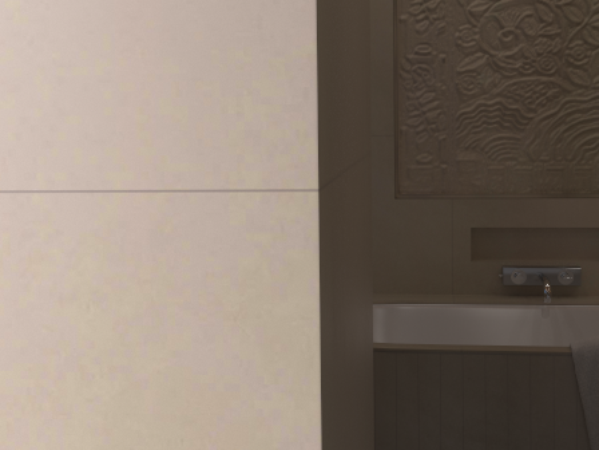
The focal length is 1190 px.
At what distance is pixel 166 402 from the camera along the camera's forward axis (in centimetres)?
86

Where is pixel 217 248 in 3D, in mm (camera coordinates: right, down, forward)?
(-59, 17, 847)

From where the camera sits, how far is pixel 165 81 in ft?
2.75

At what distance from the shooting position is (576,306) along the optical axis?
4313mm

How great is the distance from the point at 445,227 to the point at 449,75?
0.57 metres

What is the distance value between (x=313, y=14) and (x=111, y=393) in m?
0.31

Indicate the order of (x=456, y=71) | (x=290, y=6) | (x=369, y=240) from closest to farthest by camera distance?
(x=290, y=6) < (x=369, y=240) < (x=456, y=71)

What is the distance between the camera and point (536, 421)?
3457mm

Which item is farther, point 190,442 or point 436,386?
point 436,386

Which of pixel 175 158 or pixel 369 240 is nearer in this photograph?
pixel 175 158

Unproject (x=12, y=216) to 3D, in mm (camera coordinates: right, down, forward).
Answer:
(-210, -6, 861)

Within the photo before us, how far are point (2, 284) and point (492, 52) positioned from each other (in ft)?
12.3

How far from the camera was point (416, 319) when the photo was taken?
4.36 m

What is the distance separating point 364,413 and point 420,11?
3220 mm

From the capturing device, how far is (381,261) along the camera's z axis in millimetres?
4526

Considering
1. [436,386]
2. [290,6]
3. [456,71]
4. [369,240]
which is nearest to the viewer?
[290,6]

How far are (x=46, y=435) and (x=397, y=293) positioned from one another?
3703 mm

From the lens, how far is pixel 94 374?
2.84 ft

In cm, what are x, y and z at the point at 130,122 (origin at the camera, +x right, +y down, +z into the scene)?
(-12, -7, 85)

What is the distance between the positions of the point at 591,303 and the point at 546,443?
975 millimetres

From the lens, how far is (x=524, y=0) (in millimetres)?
4405

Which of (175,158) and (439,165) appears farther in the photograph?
(439,165)

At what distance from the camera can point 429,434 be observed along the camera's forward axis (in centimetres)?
350
